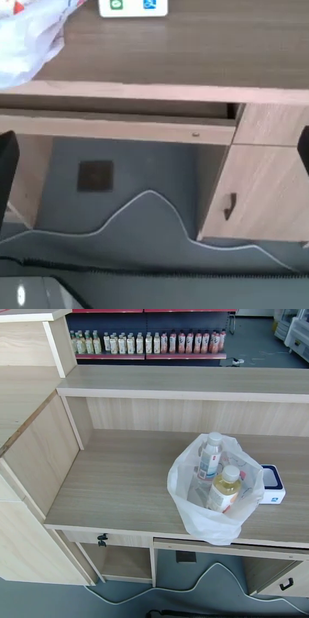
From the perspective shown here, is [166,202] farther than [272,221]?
Yes

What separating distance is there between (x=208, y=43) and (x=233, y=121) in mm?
118

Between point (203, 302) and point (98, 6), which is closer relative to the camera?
point (98, 6)

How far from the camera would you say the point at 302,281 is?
1.054 metres

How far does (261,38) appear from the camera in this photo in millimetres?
486

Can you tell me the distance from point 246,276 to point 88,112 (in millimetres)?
756

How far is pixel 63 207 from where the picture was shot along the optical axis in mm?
1105

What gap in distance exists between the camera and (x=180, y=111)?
52.8 cm

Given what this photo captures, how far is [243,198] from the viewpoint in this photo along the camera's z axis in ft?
2.438

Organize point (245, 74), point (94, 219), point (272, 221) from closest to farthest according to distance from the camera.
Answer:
point (245, 74) < point (272, 221) < point (94, 219)

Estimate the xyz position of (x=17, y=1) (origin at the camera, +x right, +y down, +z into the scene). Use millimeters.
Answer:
(-161, -179, 409)

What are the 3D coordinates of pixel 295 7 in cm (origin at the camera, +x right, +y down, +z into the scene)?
(19.6, -20.7, 51.8)

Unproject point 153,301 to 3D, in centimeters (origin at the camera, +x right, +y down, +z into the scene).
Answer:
(-0.5, 41.6, 100.9)

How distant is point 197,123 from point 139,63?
0.128m

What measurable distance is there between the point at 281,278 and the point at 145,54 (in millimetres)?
851

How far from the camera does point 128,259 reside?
1037mm

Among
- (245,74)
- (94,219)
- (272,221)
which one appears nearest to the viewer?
(245,74)

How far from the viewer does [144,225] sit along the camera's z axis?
3.591 feet

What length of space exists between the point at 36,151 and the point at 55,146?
0.491 ft

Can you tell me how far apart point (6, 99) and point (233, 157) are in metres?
0.375

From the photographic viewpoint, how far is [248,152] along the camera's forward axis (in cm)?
59.2

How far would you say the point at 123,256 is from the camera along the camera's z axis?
1.040m

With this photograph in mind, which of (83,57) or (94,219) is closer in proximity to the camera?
(83,57)
